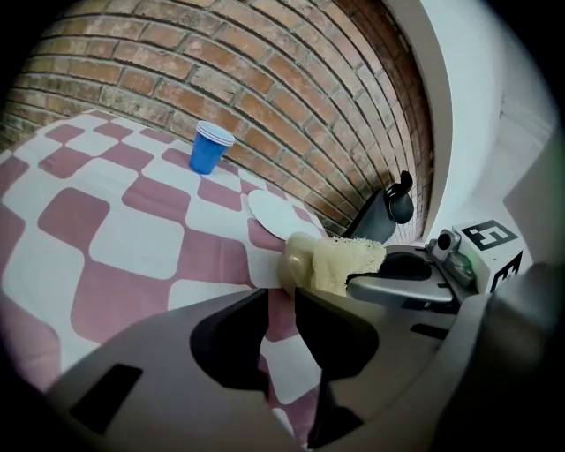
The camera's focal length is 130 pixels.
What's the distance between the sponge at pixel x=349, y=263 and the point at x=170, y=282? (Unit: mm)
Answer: That's roughly 167 millimetres.
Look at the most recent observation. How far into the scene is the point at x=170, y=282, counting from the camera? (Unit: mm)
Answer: It's roughly 99 millimetres from the lens.
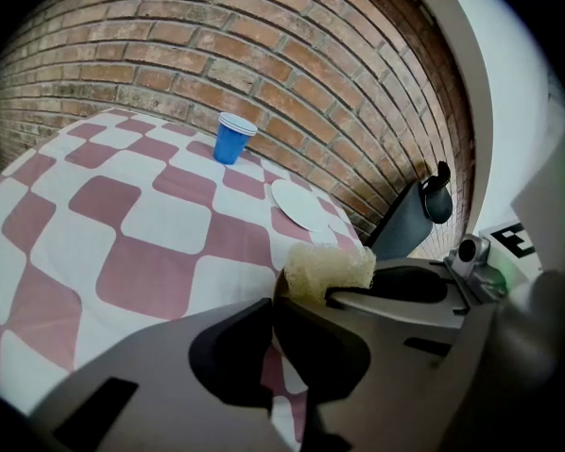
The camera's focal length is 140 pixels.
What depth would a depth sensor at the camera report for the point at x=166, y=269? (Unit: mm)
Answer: Approximately 106 millimetres.
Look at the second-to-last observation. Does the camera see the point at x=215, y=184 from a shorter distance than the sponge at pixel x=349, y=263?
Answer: No.
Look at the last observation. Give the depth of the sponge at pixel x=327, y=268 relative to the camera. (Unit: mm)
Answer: I'd estimate 97 millimetres.
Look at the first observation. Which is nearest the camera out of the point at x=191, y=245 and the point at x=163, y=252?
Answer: The closer one is the point at x=163, y=252.
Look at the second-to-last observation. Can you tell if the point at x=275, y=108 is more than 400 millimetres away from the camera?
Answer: No.
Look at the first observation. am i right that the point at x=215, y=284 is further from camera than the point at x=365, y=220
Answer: No.
